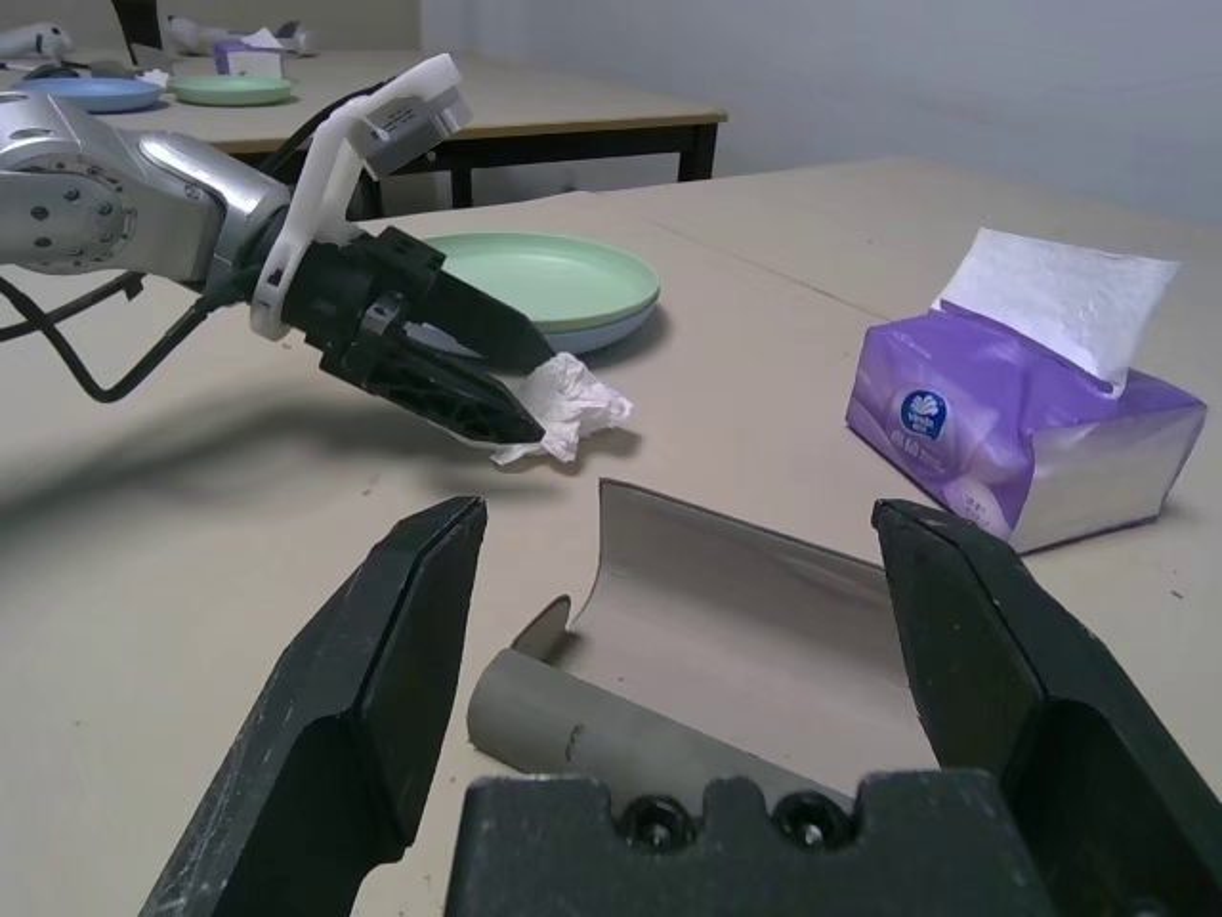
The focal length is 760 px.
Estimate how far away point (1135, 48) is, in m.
1.167
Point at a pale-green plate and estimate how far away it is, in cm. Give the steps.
Pixel: (197, 90)
Edge pixels: (170, 90), (291, 90)
Size in pixels = 291 − 170 = 121 px
Actual size ≈ 17.6 cm
Depth = focal length × actual size / size in pixels = 760 × 17.6 / 121 = 110.5 cm
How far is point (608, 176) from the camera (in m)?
1.871
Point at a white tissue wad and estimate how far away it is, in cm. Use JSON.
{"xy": [562, 392], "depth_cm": 35.3}
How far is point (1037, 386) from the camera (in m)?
0.317
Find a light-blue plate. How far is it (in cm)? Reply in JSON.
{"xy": [100, 94], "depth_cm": 98.8}
